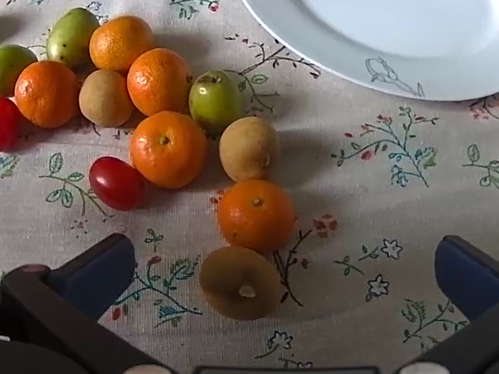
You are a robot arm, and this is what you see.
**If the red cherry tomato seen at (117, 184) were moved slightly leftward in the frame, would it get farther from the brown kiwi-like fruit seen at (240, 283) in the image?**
yes

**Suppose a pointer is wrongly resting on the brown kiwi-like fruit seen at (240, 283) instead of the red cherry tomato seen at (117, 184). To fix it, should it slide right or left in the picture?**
left

